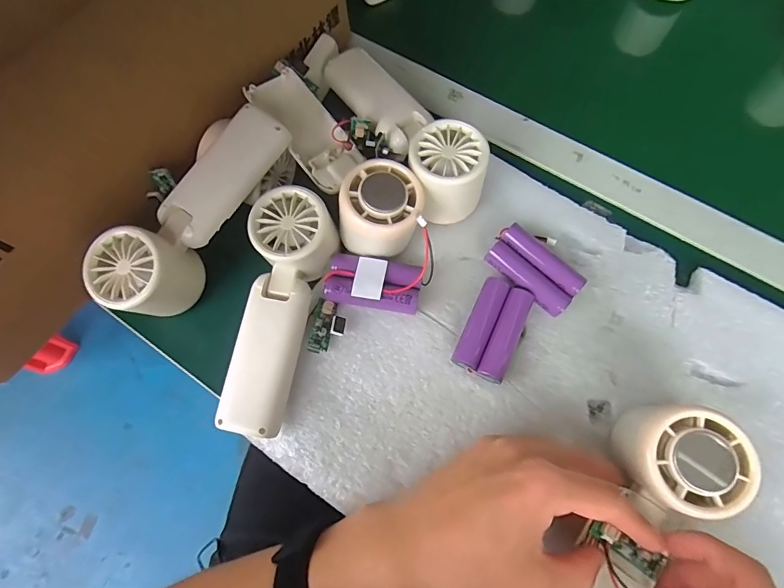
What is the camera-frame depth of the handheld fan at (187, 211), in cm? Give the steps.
Edge pixels: (97, 303), (288, 131)
True span parallel to the image plane ≈ 18.2 cm
Span in the image = sqrt((288 - 97)^2 + (303 - 131)^2) = 257 px
Focal length ≈ 430 px
Depth = focal length * true span / span in the image = 430 * 18.2 / 257 = 30.5 cm
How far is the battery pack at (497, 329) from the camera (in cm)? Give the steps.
Edge pixels: (517, 286), (478, 373)
True span parallel to the image plane ≈ 6.7 cm
Span in the image = sqrt((517 - 478)^2 + (373 - 286)^2) = 95 px
Depth = focal length * true span / span in the image = 430 * 6.7 / 95 = 30.3 cm
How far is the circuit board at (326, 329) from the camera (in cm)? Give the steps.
Edge pixels: (328, 300), (317, 353)
True span parallel to the image plane ≈ 3.8 cm
Span in the image = sqrt((328 - 317)^2 + (353 - 300)^2) = 54 px
Depth = focal length * true span / span in the image = 430 * 3.8 / 54 = 30.3 cm
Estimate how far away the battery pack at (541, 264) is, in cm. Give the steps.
Edge pixels: (497, 238), (571, 299)
True span parallel to the image plane ≈ 6.9 cm
Span in the image = sqrt((571 - 497)^2 + (299 - 238)^2) = 96 px
Depth = focal length * true span / span in the image = 430 * 6.9 / 96 = 30.9 cm
